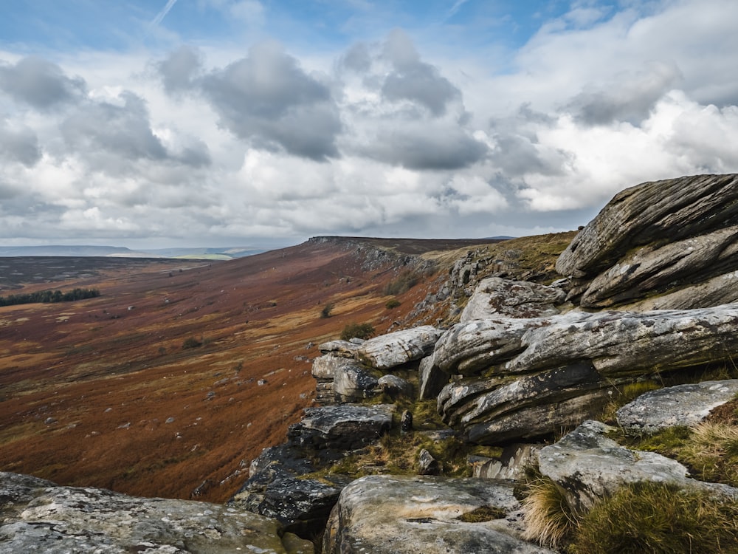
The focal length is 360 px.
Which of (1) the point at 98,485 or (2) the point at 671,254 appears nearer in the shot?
(2) the point at 671,254

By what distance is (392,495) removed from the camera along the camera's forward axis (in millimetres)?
8242

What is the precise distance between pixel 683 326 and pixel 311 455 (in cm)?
1378

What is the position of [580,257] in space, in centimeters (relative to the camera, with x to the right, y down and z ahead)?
(1106, -102, 1892)

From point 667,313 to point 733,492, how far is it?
7237 mm

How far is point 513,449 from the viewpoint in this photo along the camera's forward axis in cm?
1159

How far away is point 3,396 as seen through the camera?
2643 inches

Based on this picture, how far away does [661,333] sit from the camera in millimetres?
9984

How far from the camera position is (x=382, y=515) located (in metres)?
7.47

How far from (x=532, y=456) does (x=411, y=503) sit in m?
3.86

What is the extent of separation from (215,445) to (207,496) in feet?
33.4

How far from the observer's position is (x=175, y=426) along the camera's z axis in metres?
40.3

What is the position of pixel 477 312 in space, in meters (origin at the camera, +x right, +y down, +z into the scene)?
(6.42, 2.08, 21.47)

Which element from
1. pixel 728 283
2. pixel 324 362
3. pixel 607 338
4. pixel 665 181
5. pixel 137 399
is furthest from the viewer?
pixel 137 399

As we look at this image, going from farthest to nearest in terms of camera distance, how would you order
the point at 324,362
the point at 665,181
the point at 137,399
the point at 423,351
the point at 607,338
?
the point at 137,399 > the point at 324,362 > the point at 423,351 > the point at 665,181 > the point at 607,338

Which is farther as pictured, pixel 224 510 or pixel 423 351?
pixel 423 351

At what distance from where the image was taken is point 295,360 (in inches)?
2255

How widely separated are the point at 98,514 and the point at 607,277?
19.9 metres

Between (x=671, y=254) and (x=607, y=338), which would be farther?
(x=671, y=254)

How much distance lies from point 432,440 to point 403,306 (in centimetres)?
5770

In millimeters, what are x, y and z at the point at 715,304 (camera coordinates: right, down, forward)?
(12796, 1022, 13359)

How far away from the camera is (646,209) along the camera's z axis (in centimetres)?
1614

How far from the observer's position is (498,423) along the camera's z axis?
11.9 metres
